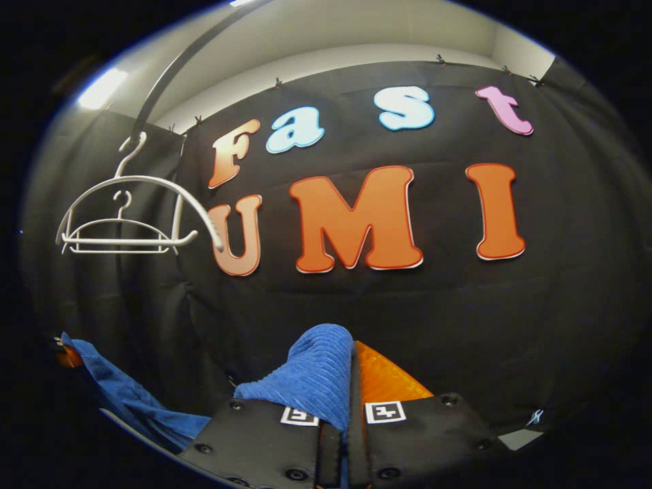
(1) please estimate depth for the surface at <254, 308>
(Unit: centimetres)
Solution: 73.7 centimetres.
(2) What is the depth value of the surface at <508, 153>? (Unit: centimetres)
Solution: 42.6 centimetres.
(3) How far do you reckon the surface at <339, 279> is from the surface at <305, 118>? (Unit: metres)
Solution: 0.677 metres.
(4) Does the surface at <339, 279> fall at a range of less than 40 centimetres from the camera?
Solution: No.
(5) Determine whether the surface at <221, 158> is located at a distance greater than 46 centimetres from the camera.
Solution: Yes.
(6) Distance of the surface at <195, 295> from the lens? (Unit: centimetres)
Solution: 84.0 centimetres.
